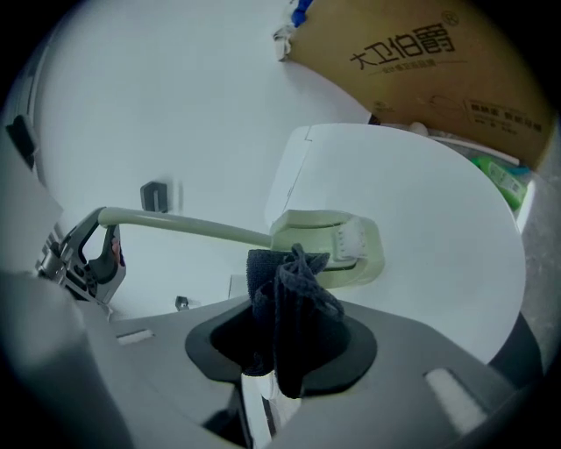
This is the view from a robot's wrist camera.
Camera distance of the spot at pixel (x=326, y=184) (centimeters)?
Depth: 26.0 centimeters.
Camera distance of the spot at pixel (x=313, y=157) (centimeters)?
Depth: 31.3 centimeters.
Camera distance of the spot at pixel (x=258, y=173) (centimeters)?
Depth: 62.6 centimeters.
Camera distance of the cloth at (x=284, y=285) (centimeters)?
Depth: 7.9 centimeters.
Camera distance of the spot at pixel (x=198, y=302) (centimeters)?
Depth: 117.5 centimeters.
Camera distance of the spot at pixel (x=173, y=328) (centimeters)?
Depth: 4.5 centimeters.
